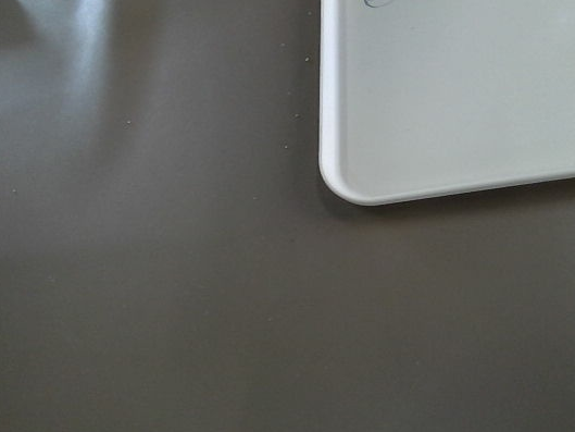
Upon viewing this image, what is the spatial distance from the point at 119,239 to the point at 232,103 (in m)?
0.128

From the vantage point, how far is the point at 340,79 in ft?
1.120

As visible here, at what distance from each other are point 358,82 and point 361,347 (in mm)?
173

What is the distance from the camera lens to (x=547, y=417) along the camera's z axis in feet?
0.764

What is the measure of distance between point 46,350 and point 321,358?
0.200 metres

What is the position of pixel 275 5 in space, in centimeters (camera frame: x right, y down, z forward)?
(-0.9, -16.1, 39.0)

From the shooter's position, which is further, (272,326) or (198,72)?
(198,72)

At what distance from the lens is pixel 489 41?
1.021ft

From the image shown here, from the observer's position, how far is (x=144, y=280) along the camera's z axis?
0.345 metres

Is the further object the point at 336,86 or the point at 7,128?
the point at 7,128

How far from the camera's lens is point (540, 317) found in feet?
0.816

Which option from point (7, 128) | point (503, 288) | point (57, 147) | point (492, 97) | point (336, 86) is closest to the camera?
point (503, 288)

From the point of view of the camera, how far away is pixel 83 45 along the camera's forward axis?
1.503ft

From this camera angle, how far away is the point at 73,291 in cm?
36.4

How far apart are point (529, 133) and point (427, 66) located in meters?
0.079

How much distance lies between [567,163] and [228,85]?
235 millimetres

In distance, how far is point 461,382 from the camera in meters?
0.252

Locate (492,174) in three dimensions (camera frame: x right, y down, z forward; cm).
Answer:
(11.7, -2.3, 28.2)

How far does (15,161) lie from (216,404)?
28.3 centimetres

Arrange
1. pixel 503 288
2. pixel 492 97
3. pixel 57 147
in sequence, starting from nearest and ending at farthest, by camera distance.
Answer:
pixel 503 288
pixel 492 97
pixel 57 147

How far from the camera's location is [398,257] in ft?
0.938

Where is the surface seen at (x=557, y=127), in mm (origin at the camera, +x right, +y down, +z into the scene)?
(151, -49, 277)

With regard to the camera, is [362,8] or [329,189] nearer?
[329,189]
